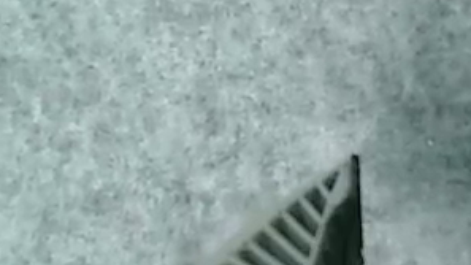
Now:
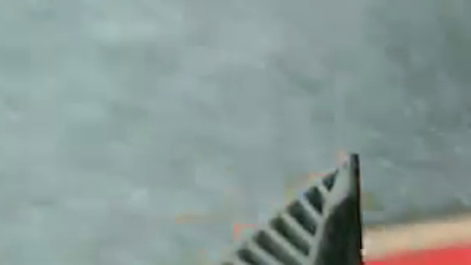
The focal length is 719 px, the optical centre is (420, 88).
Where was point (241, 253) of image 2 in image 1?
on the gripper
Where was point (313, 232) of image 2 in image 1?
on the gripper
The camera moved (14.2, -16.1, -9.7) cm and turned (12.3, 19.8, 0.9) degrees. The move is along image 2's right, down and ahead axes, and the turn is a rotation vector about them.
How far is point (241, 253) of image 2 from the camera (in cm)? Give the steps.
Match in image 1: it moves with the camera, so can't triangulate
Estimated depth: about 10.1 cm
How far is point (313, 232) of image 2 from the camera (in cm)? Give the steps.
Match in image 1: it moves with the camera, so can't triangulate
Estimated depth: about 11.0 cm
